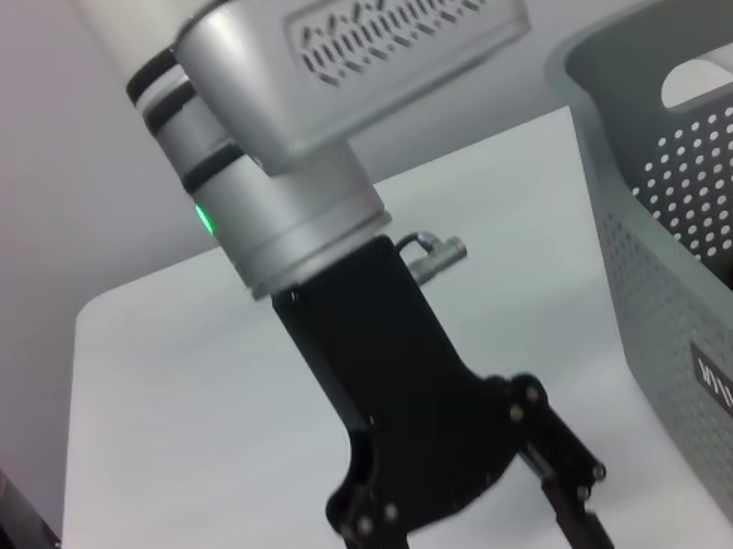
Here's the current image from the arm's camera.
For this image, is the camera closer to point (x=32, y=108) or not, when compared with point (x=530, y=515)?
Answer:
no
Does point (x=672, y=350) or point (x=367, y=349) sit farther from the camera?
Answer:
point (x=672, y=350)
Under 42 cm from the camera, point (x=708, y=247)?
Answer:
no
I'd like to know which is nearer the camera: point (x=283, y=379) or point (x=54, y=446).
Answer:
point (x=283, y=379)
